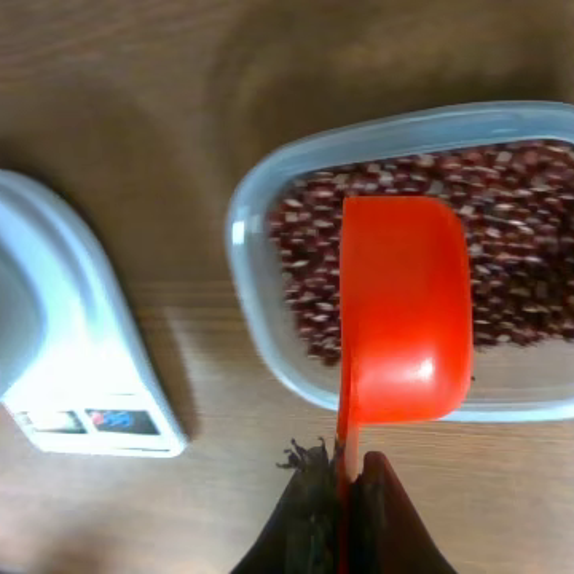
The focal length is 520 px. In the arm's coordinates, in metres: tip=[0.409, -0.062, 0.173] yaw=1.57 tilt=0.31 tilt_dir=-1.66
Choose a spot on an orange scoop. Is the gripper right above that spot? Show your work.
Orange scoop: at (407, 294)
Going straight down, the gripper lands at: (379, 416)
Offset right in the image: about 0.003 m
Offset up in the image: about 0.026 m
Image right, in the arm's axes = (cos(yaw), sin(yaw)) = (cos(1.57), sin(1.57)) = (0.001, 1.000)
Image up, in the arm's axes = (-sin(yaw), cos(yaw)) = (-1.000, 0.001)
Move = offset right * image right + offset up * image up = 0.003 * (0.001, 1.000) + 0.026 * (-1.000, 0.001) = (-0.026, 0.003) m
Target = tip + move = (0.409, -0.062) + (-0.026, 0.003) = (0.383, -0.059) m
Length of the move = sqrt((-0.026)^2 + 0.003^2) = 0.026 m
Lined up (within 0.02 m)? 0.026 >= 0.02, so no
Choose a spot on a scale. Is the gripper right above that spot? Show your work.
Scale: at (83, 401)
Going straight down, the gripper lands at: (379, 416)
Offset right in the image: about -0.262 m
Offset up in the image: about -0.157 m (as if seen from straight overhead; perspective puts the point's pixel above the landing spot)
Image right, in the arm's axes = (cos(yaw), sin(yaw)) = (cos(1.57), sin(1.57)) = (0.001, 1.000)
Image up, in the arm's axes = (-sin(yaw), cos(yaw)) = (-1.000, 0.001)
Move = offset right * image right + offset up * image up = -0.262 * (0.001, 1.000) + (-0.157) * (-1.000, 0.001) = (0.157, -0.262) m
Target = tip + move = (0.409, -0.062) + (0.157, -0.262) = (0.566, -0.324) m
Length of the move = sqrt(0.157^2 + (-0.262)^2) = 0.305 m
Lined up (within 0.02 m)? 0.305 >= 0.02, so no
